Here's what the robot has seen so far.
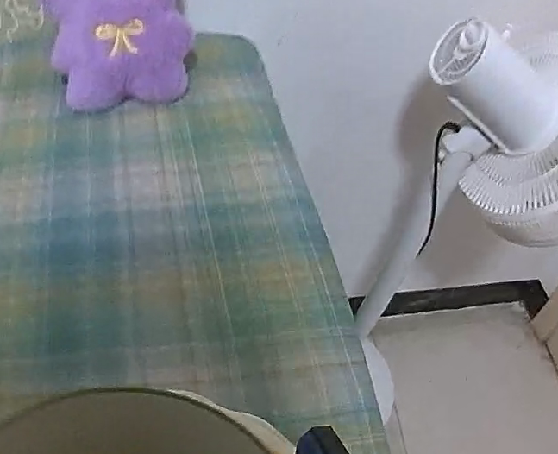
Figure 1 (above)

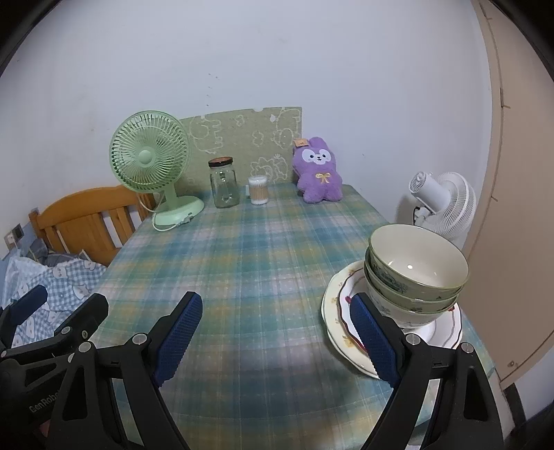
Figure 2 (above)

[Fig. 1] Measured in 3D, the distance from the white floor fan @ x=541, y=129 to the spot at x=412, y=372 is 75.3cm.
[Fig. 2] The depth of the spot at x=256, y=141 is 65.1cm.
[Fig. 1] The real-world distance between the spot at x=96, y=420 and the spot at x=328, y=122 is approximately 66.9cm.
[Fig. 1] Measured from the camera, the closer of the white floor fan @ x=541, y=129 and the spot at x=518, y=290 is the white floor fan @ x=541, y=129.
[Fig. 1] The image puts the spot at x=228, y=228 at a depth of 40.6cm.
